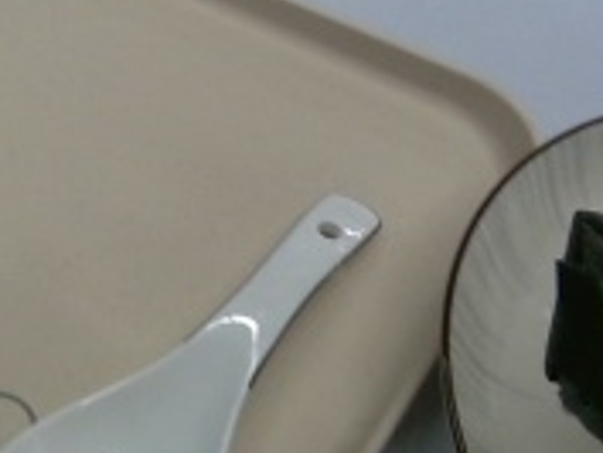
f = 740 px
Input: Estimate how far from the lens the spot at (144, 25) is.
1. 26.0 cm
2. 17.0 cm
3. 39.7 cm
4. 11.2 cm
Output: 1
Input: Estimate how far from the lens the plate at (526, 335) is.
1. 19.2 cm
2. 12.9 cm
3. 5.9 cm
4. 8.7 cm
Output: 1
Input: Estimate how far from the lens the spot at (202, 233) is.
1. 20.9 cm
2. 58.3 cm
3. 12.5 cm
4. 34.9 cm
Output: 1
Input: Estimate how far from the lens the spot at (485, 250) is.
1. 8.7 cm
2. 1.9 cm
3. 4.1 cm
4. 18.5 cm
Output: 4
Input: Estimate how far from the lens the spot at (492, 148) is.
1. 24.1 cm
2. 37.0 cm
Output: 1
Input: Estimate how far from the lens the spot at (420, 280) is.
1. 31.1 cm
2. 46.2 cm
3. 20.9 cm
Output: 3
